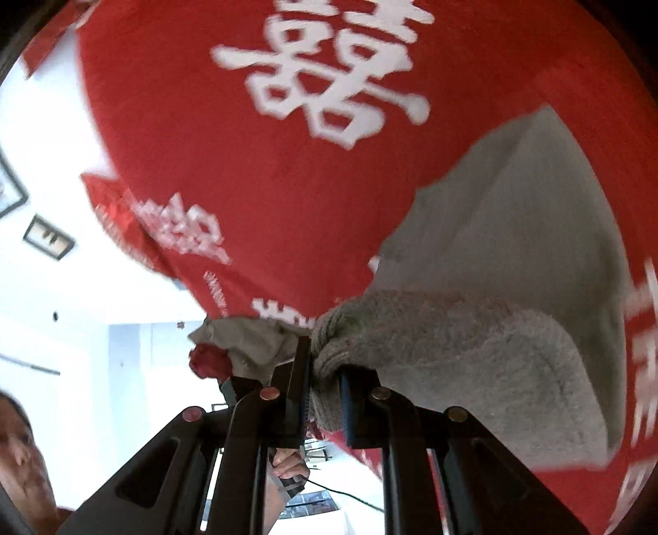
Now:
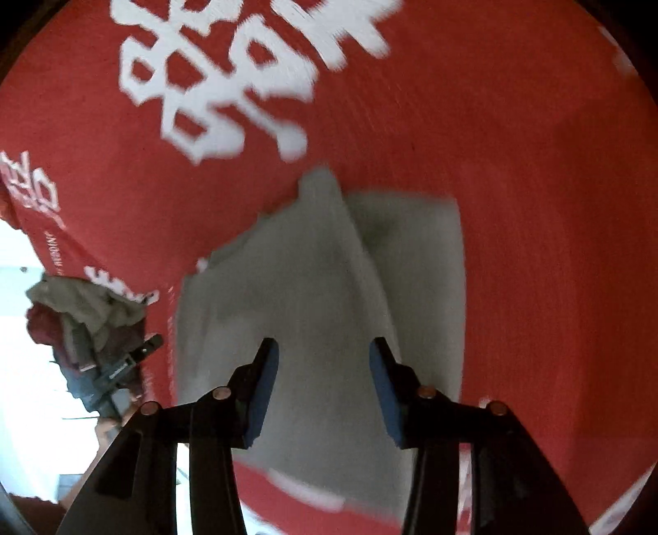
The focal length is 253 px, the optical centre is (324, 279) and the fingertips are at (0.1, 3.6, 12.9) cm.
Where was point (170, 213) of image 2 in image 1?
[337, 204]
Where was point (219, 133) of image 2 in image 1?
[361, 117]
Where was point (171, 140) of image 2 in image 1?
[323, 135]
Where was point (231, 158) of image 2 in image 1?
[377, 133]
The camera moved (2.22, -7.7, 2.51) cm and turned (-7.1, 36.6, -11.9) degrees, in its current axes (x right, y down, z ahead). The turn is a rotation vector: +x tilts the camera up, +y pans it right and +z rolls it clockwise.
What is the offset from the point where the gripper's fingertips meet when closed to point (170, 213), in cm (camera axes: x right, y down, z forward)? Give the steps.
Same point in image 1: (337, 204)
Lens distortion: too large to triangulate
Depth ~ 24.6 cm
Right of the camera ~ -17.8 cm
Down from the camera ~ -7.7 cm
Offset = (right, down, depth) - fingertips = (-17.8, -7.7, 24.6) - (0.1, 3.6, 12.9) = (-17.9, -11.3, 11.7) cm
Is that point where the fingertips would close? no
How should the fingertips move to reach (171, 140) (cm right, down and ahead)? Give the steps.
Same point in image 1: (323, 135)
Lens distortion: too large to triangulate
Depth ~ 15.0 cm
Right of the camera ~ -12.1 cm
Down from the camera ~ -11.0 cm
Offset = (right, down, depth) - fingertips = (-12.1, -11.0, 15.0) - (0.1, 3.6, 12.9) = (-12.2, -14.6, 2.1) cm
Is that point where the fingertips would close? no
